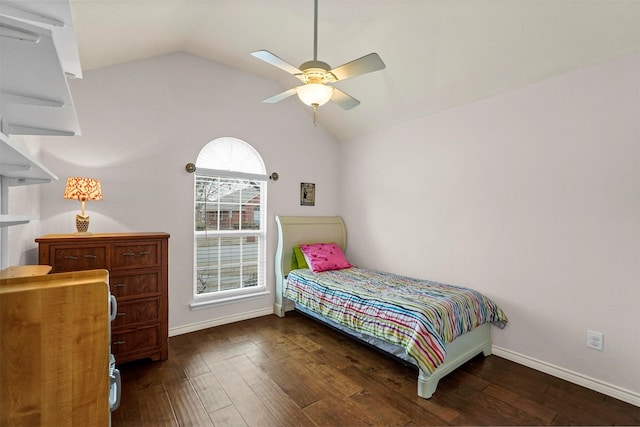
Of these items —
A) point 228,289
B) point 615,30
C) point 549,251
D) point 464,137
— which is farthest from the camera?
point 228,289

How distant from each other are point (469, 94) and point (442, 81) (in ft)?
0.98

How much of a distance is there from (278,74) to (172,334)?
10.4 feet

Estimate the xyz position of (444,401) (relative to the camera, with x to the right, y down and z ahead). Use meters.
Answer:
(0.87, 1.32, 2.09)

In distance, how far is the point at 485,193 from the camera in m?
2.89

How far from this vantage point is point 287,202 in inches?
157

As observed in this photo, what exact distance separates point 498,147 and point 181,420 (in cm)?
333

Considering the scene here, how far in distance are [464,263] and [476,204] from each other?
2.00 feet

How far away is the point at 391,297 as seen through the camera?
2611mm

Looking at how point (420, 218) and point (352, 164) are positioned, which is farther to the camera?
point (352, 164)

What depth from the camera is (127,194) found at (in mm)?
2875

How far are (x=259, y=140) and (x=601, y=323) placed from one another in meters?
3.68

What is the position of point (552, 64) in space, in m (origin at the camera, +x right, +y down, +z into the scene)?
(1.86, -1.19, 2.38)

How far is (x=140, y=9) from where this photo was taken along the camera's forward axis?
6.75 feet

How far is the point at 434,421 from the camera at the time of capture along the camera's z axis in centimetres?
188

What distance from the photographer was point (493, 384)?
2303mm

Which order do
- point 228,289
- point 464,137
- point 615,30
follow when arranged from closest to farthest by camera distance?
point 615,30 → point 464,137 → point 228,289

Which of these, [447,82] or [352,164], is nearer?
[447,82]

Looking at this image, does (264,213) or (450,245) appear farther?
(264,213)

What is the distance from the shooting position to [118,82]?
2.81 meters

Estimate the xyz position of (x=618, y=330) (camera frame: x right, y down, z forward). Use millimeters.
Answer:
(2180, 855, 2172)

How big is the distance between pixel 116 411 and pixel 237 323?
1624 millimetres

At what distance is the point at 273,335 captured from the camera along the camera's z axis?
125 inches
